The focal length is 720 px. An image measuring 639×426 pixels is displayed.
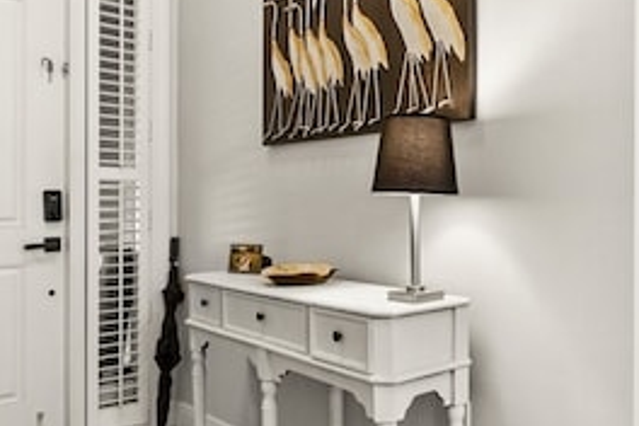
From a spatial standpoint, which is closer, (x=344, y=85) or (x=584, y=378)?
(x=584, y=378)

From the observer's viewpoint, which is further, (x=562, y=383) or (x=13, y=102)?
(x=13, y=102)

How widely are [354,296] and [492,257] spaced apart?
15.3 inches

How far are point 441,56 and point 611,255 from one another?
75cm

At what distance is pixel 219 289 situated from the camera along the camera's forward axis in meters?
2.41

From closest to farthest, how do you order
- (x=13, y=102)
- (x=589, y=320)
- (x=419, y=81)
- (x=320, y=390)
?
(x=589, y=320)
(x=419, y=81)
(x=320, y=390)
(x=13, y=102)

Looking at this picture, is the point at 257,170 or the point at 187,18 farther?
the point at 187,18

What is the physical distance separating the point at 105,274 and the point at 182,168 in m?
0.58

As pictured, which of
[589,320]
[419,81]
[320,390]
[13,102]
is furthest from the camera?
[13,102]

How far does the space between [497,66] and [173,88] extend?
6.73 feet

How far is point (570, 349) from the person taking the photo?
5.48 feet

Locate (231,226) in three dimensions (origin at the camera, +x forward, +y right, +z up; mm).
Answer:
(3114, -344, -54)

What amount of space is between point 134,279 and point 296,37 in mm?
1442

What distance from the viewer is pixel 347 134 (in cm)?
239

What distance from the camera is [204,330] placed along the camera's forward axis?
8.32 ft

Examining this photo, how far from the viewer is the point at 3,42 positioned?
126 inches

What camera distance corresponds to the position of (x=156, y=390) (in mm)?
3490

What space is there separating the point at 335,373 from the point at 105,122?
197 cm

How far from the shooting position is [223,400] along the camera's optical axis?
3.16 m

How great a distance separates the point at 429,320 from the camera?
178 cm

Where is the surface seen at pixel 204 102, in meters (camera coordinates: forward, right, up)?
(3.34, -0.48, 0.49)

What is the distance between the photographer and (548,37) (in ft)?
5.63

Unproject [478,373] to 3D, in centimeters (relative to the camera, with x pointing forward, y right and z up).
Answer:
(192, 44, -44)
